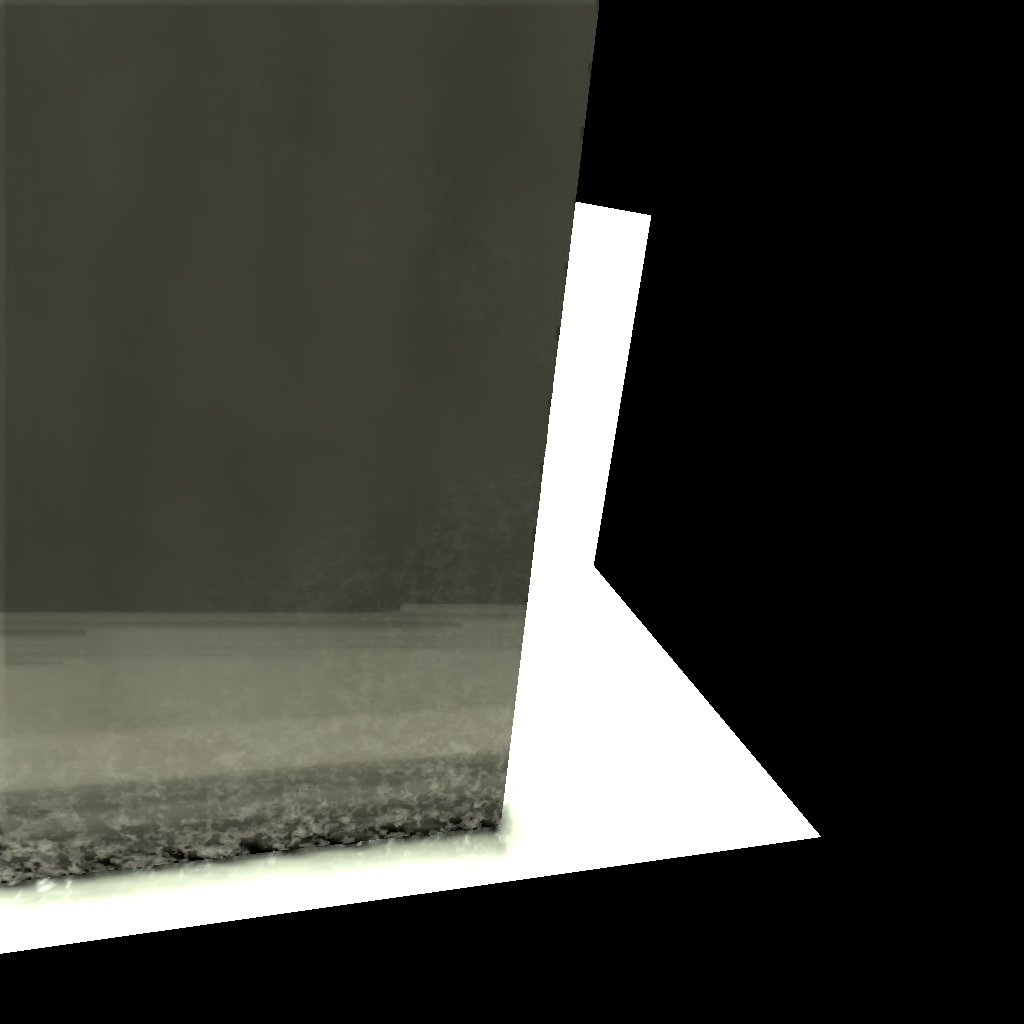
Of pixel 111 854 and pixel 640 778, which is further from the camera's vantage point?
pixel 640 778

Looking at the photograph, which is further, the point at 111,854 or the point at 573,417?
the point at 573,417

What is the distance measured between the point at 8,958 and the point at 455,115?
2451mm

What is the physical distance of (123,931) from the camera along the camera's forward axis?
1.341 metres

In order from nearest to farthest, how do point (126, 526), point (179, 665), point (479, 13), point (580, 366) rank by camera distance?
1. point (479, 13)
2. point (126, 526)
3. point (179, 665)
4. point (580, 366)

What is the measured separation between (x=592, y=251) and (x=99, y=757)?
11.775ft

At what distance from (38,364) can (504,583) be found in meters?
1.224

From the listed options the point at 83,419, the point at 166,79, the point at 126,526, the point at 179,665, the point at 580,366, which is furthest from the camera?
the point at 580,366

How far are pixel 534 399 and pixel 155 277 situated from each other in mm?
900

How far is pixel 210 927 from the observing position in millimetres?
1382

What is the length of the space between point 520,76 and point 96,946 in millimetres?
2510

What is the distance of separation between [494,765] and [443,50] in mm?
1993

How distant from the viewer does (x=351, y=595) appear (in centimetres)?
134.9

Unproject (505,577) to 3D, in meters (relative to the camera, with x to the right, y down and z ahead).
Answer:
(-0.020, 0.200, 1.428)

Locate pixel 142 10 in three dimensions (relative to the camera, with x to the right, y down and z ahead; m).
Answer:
(-0.701, -0.952, 0.889)

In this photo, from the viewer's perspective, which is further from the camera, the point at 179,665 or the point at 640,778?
the point at 640,778

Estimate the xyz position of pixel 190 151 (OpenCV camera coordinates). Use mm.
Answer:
(-664, -745, 968)

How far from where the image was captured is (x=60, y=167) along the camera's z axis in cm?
93.7

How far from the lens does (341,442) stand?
120.9 cm

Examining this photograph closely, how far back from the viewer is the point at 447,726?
5.132 feet

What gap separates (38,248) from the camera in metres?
0.970

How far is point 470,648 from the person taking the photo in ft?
4.870

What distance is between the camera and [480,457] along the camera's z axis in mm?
1293
